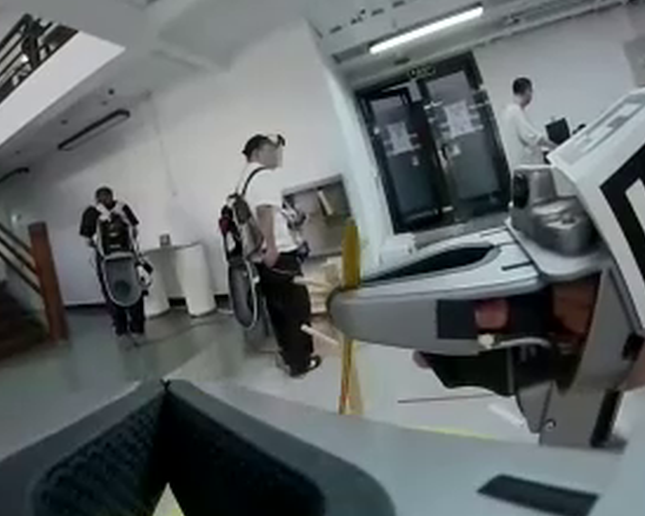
> Need the camera-distance difference: the spot at pixel (420, 93) minus the spot at pixel (453, 17). A rough figure will do. Say it as you would aloud.
two hundred nineteen centimetres
> I'd like the distance from the camera to the spot at pixel (34, 27). A rough figure will do. Say it as you would aloud.
two hundred forty-five centimetres
> is the spot at pixel (326, 159) nearer to camera compared to the spot at pixel (328, 380)
no
